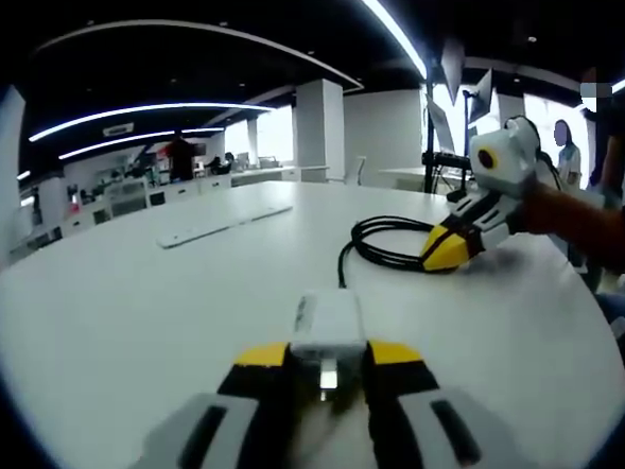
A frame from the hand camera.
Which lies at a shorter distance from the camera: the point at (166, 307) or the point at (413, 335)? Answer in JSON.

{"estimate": "point at (413, 335)"}

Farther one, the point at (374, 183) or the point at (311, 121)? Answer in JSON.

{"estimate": "point at (374, 183)"}

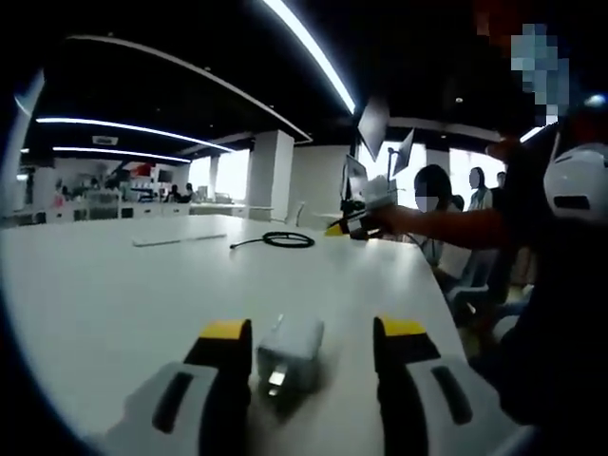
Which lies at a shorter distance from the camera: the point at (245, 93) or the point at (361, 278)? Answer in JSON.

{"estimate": "point at (361, 278)"}

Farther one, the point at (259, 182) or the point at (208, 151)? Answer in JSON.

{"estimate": "point at (208, 151)"}

